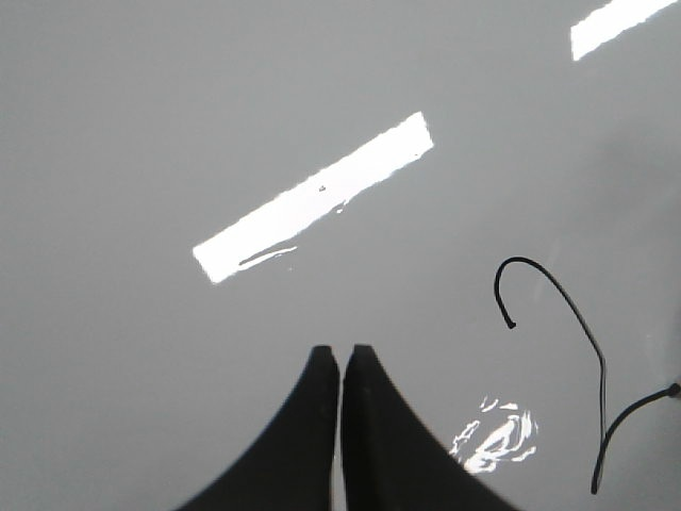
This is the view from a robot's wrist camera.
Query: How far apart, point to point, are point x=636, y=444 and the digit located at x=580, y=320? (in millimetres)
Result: 64
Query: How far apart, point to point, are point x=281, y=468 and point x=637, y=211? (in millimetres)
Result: 315
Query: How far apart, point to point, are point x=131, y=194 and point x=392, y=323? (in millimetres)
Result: 161
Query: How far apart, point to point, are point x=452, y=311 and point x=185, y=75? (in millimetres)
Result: 217
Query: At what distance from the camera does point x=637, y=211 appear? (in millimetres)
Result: 319
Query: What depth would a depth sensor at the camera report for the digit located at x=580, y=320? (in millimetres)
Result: 288
